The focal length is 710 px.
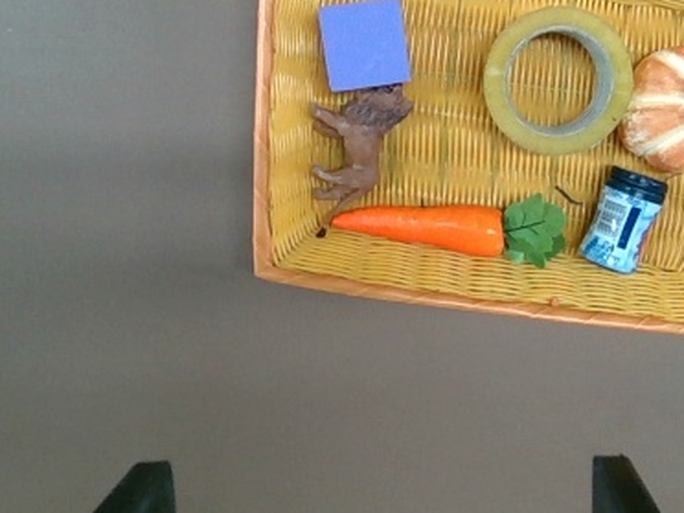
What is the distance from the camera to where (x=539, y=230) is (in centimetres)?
55.6

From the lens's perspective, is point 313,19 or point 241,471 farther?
point 241,471

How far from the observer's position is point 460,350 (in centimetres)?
62.1

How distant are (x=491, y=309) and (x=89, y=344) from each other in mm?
359

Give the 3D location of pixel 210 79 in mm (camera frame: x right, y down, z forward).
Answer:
(-107, -145, 593)

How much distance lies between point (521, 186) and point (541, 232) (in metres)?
0.046

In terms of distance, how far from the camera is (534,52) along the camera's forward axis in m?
0.553

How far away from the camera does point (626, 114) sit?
1.721 feet

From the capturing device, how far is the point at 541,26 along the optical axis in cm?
50.3

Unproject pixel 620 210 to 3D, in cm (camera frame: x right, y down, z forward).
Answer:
(21.7, -3.5, 53.3)

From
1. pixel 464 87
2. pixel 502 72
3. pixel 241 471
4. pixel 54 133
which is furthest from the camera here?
pixel 241 471

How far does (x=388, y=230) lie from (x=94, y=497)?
377mm

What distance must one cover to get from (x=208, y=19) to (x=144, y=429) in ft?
1.204

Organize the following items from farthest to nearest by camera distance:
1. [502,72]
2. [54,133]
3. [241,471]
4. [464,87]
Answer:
[241,471], [54,133], [464,87], [502,72]

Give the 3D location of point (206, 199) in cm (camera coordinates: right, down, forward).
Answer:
(-11.2, -4.9, 61.9)

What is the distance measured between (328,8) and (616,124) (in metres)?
0.241

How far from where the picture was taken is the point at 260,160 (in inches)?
21.01

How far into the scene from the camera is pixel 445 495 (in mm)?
656

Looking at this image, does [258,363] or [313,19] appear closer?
[313,19]

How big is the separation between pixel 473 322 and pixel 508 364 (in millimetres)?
50

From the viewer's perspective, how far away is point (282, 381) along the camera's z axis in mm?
650

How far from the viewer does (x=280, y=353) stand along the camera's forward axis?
644mm
